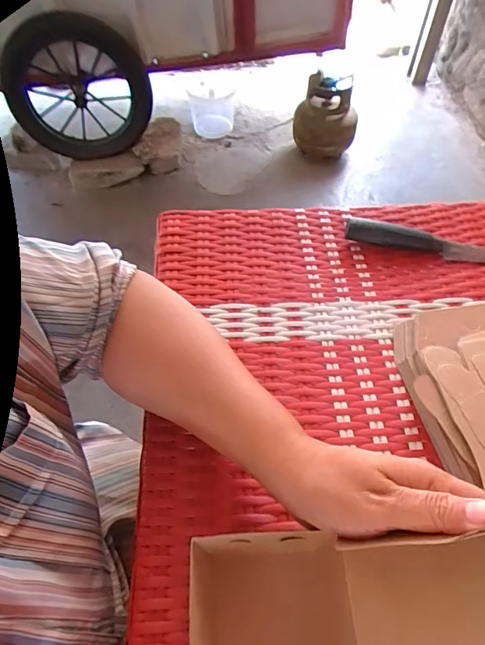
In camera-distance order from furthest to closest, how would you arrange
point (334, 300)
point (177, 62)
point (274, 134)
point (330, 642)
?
point (274, 134) > point (177, 62) > point (334, 300) > point (330, 642)

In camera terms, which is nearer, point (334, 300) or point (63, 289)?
point (63, 289)

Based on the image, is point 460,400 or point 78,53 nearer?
point 460,400

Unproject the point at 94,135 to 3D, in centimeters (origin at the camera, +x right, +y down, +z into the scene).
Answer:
(-53.5, -67.7, 160.3)

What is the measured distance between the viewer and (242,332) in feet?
1.405

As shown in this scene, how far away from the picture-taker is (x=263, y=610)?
285 millimetres

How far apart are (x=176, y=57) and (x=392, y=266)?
1433 millimetres

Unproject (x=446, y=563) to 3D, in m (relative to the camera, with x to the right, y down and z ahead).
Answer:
(0.104, 0.123, 0.218)

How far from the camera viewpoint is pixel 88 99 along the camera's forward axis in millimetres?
1495

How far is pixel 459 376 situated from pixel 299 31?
57.51 inches

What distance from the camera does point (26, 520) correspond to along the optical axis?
0.918 feet

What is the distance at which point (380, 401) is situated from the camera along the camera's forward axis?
0.388 m

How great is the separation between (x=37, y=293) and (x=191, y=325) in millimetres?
109

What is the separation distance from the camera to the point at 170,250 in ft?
1.600

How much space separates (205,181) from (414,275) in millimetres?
1428

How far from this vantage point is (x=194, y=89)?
1948 millimetres

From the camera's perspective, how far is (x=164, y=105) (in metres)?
1.996

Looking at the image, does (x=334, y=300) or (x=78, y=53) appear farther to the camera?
(x=78, y=53)

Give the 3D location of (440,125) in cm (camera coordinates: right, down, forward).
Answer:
(89.8, -89.3, 196.7)

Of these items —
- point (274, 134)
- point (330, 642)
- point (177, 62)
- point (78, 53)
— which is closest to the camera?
point (330, 642)

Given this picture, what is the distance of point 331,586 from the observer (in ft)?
0.939

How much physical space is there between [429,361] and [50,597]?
1.094ft

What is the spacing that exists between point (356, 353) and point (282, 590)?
0.703 feet
